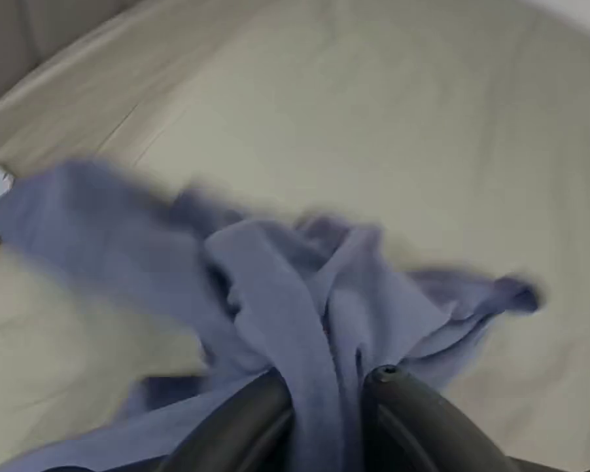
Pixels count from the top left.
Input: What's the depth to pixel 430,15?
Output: 53.6 cm
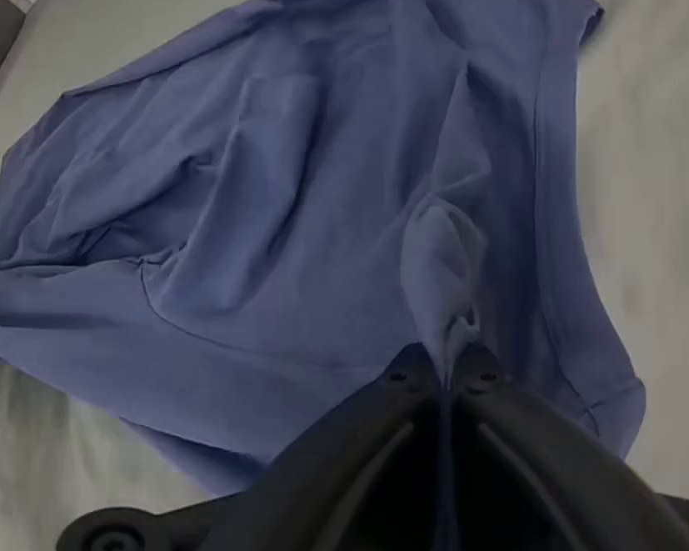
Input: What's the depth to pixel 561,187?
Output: 18.8 cm
